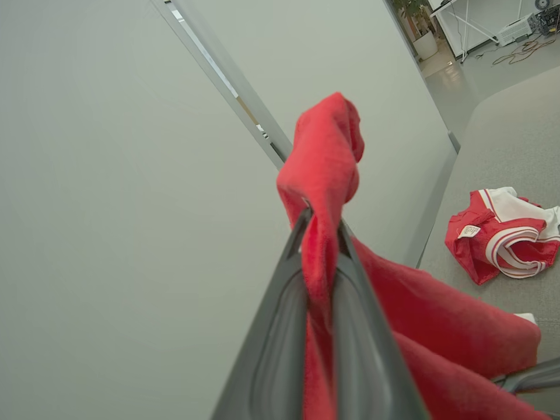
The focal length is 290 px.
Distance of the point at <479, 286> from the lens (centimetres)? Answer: Relative to the camera, the point at <479, 286> sits at a depth of 46.9 centimetres.
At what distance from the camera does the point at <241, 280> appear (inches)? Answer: In this image, the depth of the point at <241, 280> is roughly 24.6 inches.
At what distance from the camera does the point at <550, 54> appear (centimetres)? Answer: Seen from the camera, the point at <550, 54> lies at a depth of 193.5 centimetres.
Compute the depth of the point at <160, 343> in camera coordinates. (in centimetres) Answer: The z-distance from the camera to the point at <160, 343> is 51.6 centimetres.
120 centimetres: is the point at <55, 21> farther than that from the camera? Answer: No
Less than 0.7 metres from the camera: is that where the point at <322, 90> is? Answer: No
